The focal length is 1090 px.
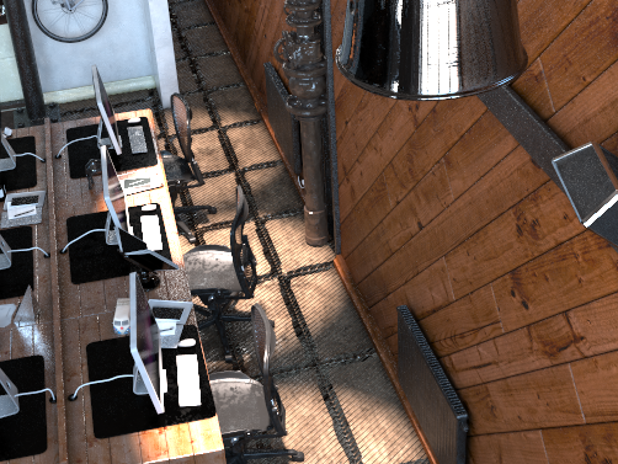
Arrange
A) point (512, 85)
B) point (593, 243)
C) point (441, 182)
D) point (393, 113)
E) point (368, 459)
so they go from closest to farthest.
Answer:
point (593, 243)
point (512, 85)
point (441, 182)
point (393, 113)
point (368, 459)

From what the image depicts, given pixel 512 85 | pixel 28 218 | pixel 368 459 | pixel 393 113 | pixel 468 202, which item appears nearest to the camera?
pixel 512 85

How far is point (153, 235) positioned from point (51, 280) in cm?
78

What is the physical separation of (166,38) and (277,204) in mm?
2306

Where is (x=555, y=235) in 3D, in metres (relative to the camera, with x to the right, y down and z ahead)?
(0.98, 0.01, 4.40)

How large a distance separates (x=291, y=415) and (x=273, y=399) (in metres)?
0.79

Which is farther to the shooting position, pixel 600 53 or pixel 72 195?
pixel 72 195

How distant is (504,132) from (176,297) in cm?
297

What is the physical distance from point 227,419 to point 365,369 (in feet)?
4.38

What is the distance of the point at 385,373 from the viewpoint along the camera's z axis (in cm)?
743

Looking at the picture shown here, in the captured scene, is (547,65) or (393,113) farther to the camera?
(393,113)

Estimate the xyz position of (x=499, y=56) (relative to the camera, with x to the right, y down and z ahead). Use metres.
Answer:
(0.42, -0.39, 2.45)

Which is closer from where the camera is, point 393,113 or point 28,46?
point 393,113

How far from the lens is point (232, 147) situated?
10.1m

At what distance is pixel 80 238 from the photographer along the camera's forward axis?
25.0 ft

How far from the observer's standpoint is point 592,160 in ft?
11.7

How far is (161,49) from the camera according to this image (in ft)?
34.4

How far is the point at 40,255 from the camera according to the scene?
7.48 m

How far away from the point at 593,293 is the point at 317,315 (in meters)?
3.96

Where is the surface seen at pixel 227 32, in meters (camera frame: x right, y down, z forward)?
(-0.91, -2.22, 12.07)

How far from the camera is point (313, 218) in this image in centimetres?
854

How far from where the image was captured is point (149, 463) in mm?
5815

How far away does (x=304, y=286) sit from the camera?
8.28 m
